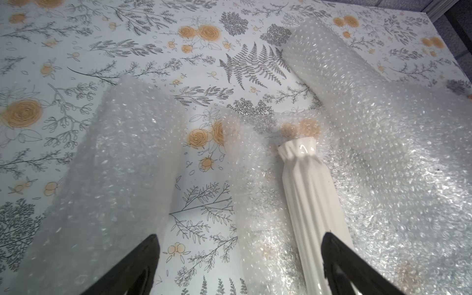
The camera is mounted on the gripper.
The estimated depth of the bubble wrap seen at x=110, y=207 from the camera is 0.133m.
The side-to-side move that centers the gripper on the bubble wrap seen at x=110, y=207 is 0.102m left.
